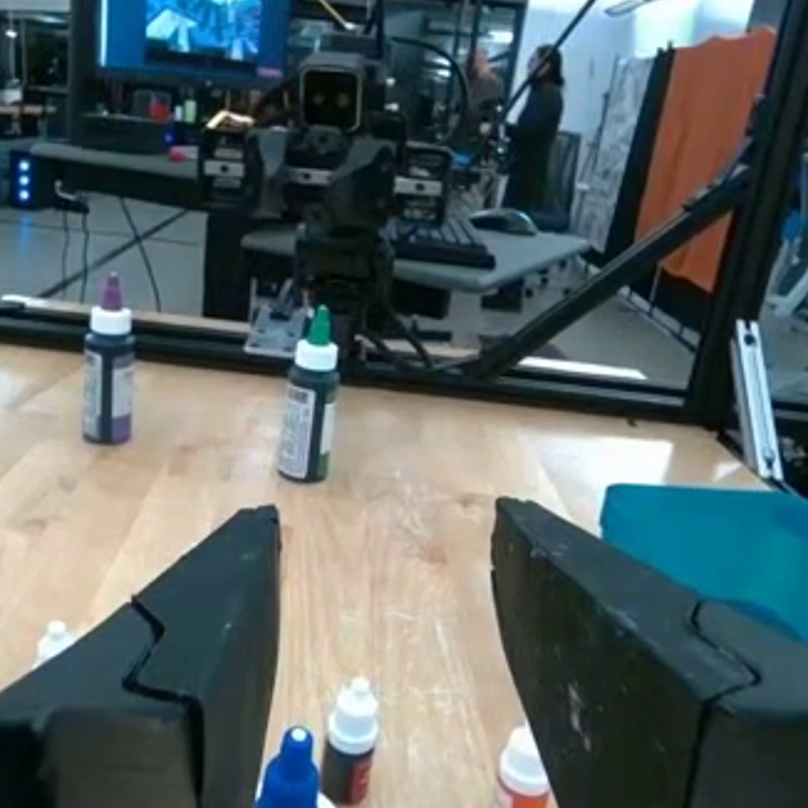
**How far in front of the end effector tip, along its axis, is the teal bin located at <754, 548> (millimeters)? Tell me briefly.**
289 mm in the pointing direction.

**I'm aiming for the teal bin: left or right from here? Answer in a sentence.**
Pretty sure it's right.

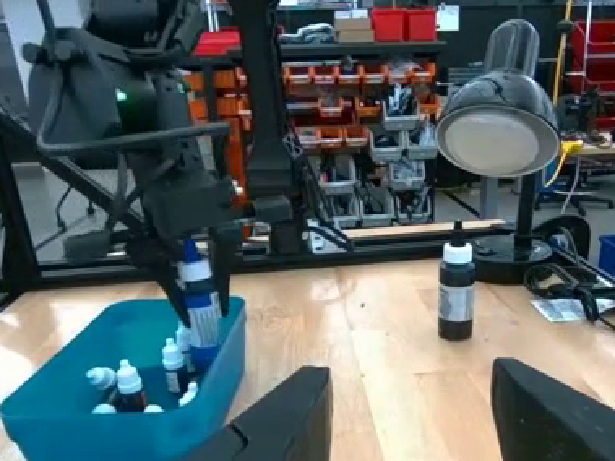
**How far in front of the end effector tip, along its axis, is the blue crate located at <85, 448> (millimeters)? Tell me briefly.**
170 mm in the pointing direction.

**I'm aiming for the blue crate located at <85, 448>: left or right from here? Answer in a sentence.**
Pretty sure it's left.

